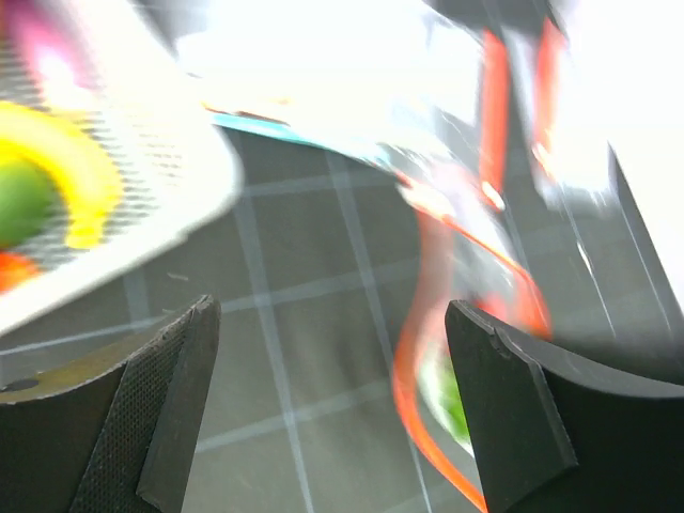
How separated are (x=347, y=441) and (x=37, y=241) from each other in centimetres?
30.7

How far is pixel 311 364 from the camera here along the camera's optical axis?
0.385 meters

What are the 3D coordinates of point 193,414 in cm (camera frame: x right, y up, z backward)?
(-4.4, -4.6, -12.2)

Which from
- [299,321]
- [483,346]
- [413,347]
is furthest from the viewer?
[413,347]

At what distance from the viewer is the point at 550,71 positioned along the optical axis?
0.621m

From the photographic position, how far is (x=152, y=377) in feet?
0.311

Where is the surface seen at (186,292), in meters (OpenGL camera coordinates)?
(-0.136, -0.029, -0.364)

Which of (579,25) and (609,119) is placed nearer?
(609,119)

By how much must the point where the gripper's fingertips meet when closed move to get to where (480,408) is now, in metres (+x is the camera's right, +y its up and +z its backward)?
(0.041, -0.023, 0.034)

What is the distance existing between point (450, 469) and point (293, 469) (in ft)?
0.514

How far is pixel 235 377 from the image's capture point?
36.0cm

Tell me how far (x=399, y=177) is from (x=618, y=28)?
48.4 centimetres

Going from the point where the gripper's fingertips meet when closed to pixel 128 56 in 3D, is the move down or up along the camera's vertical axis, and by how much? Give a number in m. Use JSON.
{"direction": "up", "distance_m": 0.165}

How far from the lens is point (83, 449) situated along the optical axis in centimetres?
7.0

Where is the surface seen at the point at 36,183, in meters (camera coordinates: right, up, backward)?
(-0.220, 0.054, -0.298)

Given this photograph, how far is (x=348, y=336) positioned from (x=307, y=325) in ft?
0.139

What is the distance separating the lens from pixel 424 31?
549 mm

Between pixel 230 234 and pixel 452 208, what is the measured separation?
10.04 inches

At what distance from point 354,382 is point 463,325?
0.929 ft

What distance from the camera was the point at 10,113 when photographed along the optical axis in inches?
12.44

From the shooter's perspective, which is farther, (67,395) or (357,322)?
(357,322)

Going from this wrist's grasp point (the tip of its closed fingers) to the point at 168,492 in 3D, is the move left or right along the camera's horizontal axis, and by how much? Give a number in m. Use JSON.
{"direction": "left", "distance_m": 0.040}

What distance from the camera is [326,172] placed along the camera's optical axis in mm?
445

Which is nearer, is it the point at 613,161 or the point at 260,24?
the point at 260,24

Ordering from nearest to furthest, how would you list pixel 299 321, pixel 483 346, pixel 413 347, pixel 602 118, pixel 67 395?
pixel 67 395 < pixel 483 346 < pixel 299 321 < pixel 413 347 < pixel 602 118

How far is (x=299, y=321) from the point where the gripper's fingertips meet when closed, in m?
0.249

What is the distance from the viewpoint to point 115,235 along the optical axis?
1.153ft
